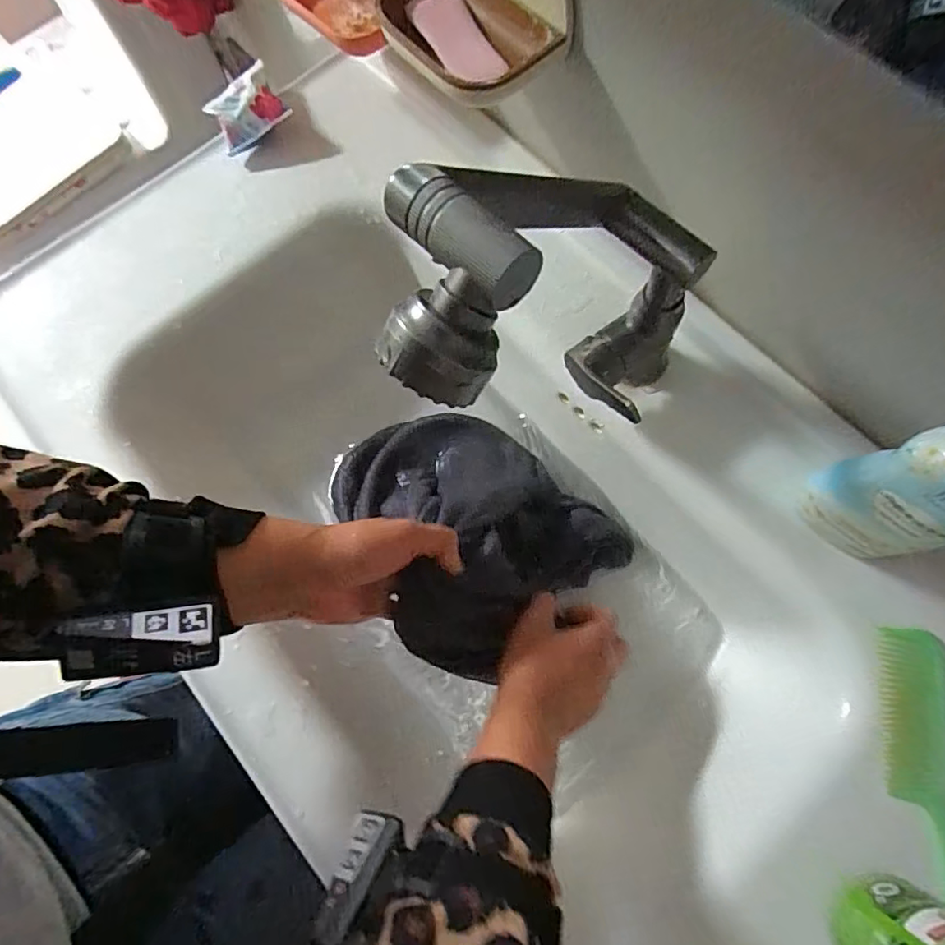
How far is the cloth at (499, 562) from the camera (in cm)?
49.6
